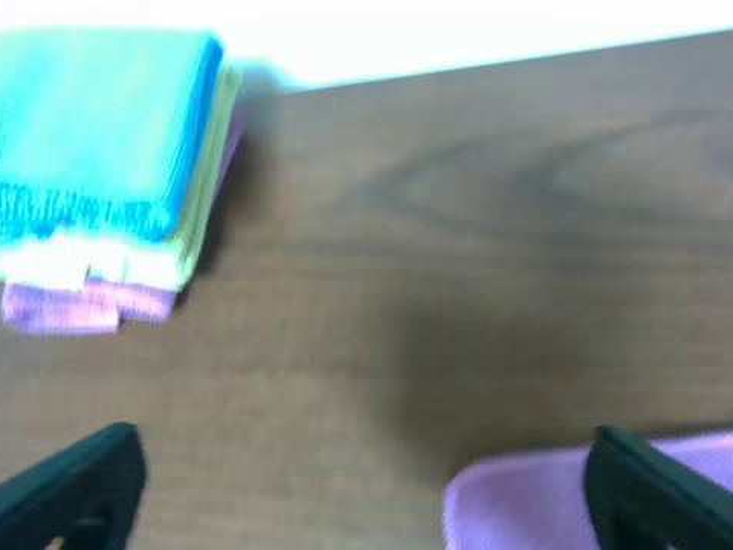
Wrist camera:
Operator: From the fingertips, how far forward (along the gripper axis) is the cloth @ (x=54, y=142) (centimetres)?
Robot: Around 18.2 cm forward.
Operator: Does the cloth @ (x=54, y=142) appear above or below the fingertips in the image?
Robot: The cloth @ (x=54, y=142) appears above the fingertips in the image.
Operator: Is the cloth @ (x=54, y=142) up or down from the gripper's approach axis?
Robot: You'd move up.
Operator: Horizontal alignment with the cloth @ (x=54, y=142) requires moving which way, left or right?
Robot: Should be left.
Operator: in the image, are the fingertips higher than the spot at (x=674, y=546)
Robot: Yes.
